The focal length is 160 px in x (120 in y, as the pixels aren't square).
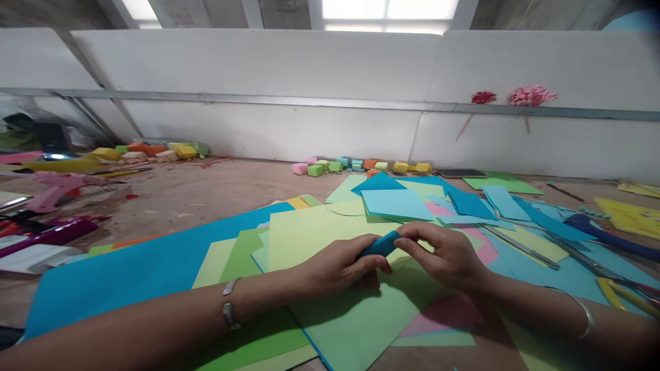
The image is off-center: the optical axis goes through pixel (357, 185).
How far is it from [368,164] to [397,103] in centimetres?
26.5

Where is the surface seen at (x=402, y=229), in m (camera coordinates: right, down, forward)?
(0.058, 0.075, 0.210)

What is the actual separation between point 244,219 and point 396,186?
0.381m

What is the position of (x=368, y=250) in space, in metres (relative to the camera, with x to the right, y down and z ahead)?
(0.014, 0.109, 0.208)

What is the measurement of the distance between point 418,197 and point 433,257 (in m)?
0.271

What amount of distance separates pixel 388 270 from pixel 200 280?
0.257 metres

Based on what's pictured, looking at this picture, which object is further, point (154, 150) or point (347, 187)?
point (154, 150)

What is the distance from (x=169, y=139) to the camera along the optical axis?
74.2cm

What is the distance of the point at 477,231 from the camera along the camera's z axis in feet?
1.076

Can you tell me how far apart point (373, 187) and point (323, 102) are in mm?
401

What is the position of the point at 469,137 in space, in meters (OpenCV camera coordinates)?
(0.398, -0.224, 0.579)

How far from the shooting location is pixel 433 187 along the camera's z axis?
50.0 cm

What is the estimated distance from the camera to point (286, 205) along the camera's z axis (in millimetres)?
386

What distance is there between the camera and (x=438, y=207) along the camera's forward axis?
39.9cm

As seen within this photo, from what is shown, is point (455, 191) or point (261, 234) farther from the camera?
point (455, 191)

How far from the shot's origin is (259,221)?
0.332 metres

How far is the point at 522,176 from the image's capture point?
25.46 inches

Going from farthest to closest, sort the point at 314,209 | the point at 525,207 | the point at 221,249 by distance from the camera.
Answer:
1. the point at 525,207
2. the point at 314,209
3. the point at 221,249

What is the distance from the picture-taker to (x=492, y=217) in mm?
372

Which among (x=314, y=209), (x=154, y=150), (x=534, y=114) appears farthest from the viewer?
(x=154, y=150)

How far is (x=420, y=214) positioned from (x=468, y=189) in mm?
250

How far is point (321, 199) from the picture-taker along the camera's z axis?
0.416m

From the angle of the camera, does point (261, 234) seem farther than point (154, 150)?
No
